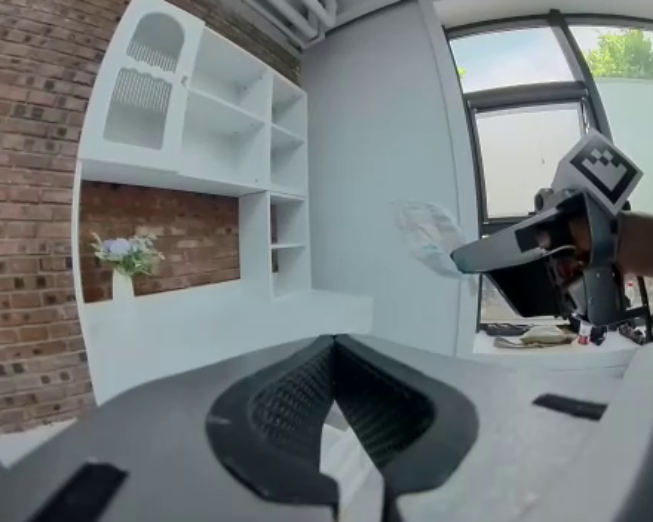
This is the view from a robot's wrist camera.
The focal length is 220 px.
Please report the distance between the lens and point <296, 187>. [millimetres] 1220 millimetres
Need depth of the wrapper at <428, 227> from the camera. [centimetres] 18.9 centimetres
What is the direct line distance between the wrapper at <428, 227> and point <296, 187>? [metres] 1.132 metres
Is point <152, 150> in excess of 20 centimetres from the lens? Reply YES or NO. YES
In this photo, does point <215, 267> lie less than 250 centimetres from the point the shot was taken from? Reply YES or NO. YES
